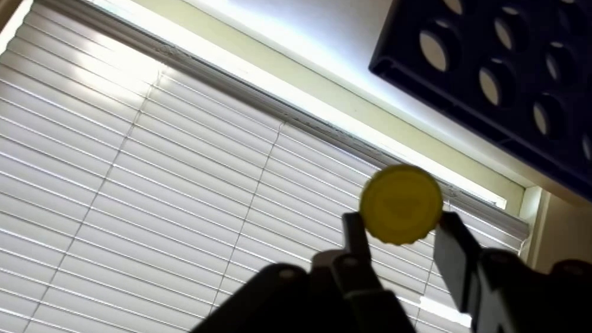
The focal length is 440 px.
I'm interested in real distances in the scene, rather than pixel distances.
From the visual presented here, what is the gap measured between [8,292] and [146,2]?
446mm

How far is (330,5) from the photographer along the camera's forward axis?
556 mm

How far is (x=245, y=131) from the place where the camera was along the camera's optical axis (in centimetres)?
66.4

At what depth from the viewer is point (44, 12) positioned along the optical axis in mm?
611

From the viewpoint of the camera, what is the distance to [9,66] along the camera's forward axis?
0.587 metres

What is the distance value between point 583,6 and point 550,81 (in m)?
0.058

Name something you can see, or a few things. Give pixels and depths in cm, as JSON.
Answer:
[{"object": "yellow chip", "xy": [401, 204], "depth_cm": 15.9}]

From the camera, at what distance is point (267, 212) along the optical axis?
0.651 m

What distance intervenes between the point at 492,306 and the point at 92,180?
578 mm

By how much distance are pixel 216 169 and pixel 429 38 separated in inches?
18.58

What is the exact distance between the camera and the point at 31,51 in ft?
1.963

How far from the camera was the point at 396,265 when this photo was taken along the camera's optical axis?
694mm

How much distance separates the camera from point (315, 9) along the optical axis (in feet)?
1.889

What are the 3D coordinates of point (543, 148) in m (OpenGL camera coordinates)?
(0.121, 0.009, -0.206)

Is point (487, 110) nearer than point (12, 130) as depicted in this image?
Yes

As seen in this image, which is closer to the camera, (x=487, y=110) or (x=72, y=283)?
(x=487, y=110)

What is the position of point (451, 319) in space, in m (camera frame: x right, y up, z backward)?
(0.261, -0.257, -0.704)

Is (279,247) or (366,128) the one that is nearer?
(279,247)
